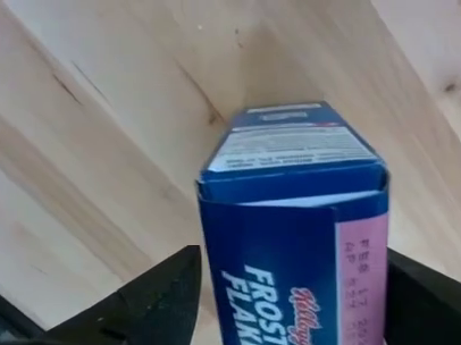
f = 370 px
Vertically, in the gripper's view, how far is the blue cereal box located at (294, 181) from the jaws' center line? Reply in plain English.
Go 0.033 m up.

Let me know the depth of the blue cereal box. Reply in plain English.
Maybe 0.077 m.

Quick one: depth of the printed logo located at (301, 299)? Reply in plain English.
Maybe 0.084 m.

